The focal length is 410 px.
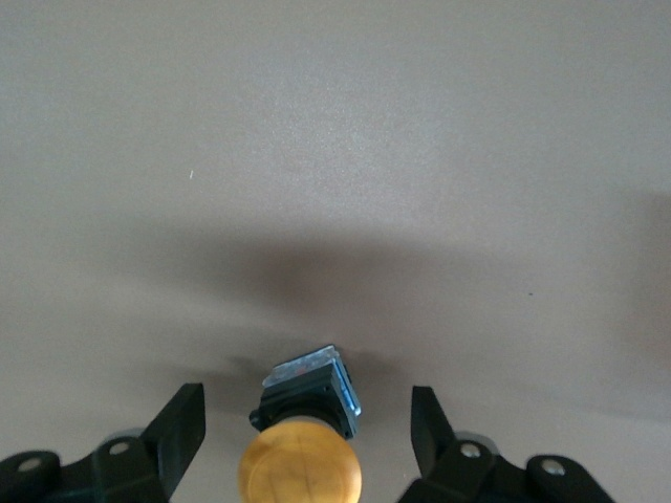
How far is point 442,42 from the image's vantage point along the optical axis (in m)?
0.184

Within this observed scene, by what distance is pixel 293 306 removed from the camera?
0.197 meters

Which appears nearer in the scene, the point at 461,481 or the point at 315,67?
the point at 461,481

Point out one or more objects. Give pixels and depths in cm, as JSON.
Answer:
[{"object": "yellow button", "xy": [301, 461], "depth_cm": 11.7}]

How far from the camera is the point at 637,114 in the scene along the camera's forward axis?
18.8 centimetres

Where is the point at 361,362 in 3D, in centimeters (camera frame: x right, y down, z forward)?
(1.1, 5.4, 20.0)

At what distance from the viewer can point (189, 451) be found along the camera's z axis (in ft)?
0.447

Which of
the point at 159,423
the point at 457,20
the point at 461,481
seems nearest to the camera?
the point at 461,481

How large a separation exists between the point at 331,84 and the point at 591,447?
0.223 m

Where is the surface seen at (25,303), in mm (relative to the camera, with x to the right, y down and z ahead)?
(-153, 25, 197)

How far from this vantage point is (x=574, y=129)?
0.188 meters

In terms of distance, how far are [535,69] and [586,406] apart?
0.167 meters

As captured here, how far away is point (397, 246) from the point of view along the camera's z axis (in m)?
0.194

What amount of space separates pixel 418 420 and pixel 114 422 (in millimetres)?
158

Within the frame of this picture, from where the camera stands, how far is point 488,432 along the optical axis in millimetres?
205

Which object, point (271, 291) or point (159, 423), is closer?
point (159, 423)

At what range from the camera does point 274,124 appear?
18.8 centimetres

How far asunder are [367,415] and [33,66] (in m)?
0.229
